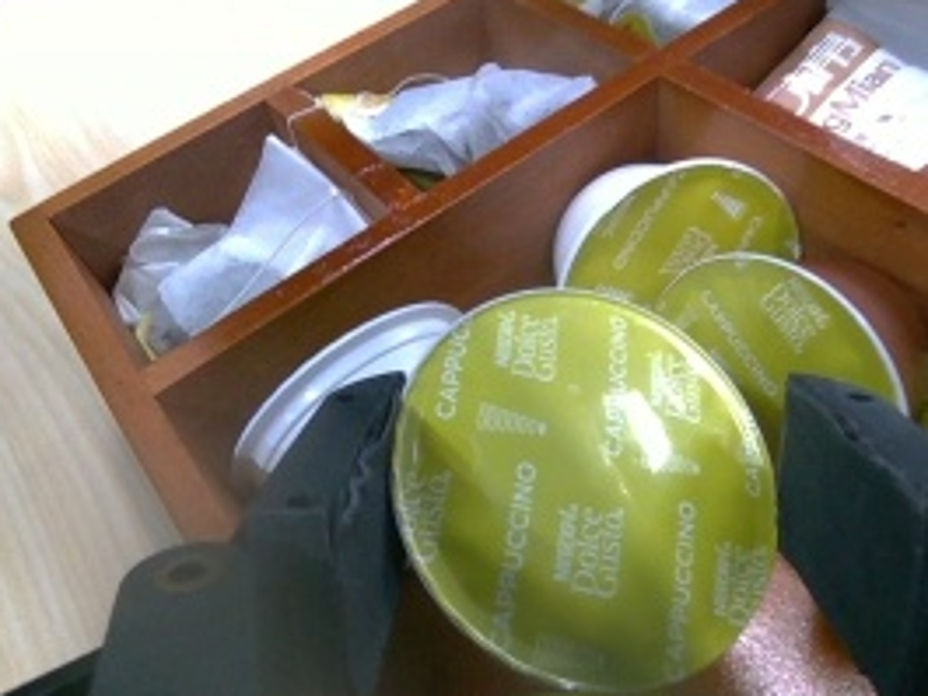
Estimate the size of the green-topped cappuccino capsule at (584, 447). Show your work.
Actual size ≈ 4.3 cm
Edge pixels: (584, 295), (584, 687)
Size in pixels = 687 - 295 = 392 px
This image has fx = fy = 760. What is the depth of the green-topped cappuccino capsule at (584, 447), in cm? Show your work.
Distance = focal length · actual size / size in pixels = 760 · 4.3 / 392 = 8.3 cm
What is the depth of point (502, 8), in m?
0.193
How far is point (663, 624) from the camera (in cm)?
7.9
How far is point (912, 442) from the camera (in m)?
0.079
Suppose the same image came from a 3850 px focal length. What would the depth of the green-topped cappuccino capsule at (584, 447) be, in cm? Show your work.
Distance = focal length · actual size / size in pixels = 3850 · 4.3 / 392 = 42.2 cm
